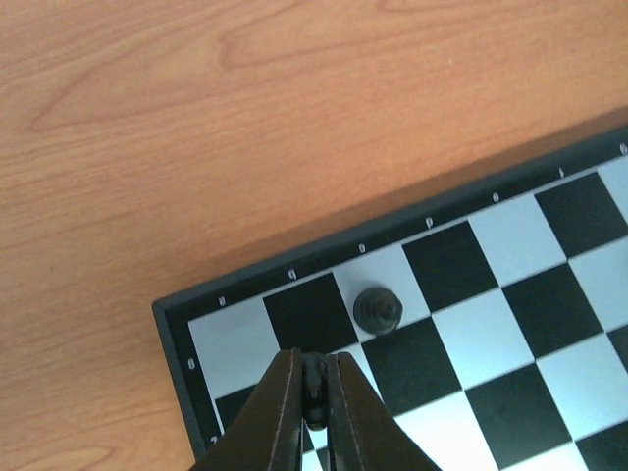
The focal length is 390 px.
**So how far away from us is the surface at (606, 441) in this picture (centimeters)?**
14.6cm.

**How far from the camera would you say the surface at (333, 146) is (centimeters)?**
19.2cm.

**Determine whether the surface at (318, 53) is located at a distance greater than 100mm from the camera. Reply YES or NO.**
YES.

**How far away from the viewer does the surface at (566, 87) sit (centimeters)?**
19.5cm.

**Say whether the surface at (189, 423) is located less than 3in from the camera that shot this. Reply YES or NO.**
NO.

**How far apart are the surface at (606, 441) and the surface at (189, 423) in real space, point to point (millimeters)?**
162mm.

